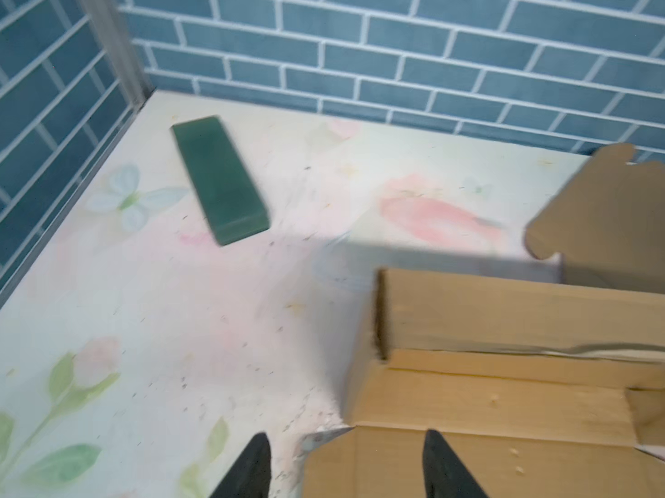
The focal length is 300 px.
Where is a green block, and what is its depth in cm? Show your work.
Pixel: (232, 205)
Edges: (194, 187), (244, 167)
Apparent size = √((244 - 194)² + (187 - 167)²) = 54 px
Physical size ≈ 6.5 cm
Depth = focal length · physical size / apparent size = 300 · 6.5 / 54 = 36.1 cm
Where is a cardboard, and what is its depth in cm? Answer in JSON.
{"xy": [639, 228], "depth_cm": 44.4}
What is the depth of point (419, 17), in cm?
42.6
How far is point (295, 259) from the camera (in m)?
0.369
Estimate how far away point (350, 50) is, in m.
0.470
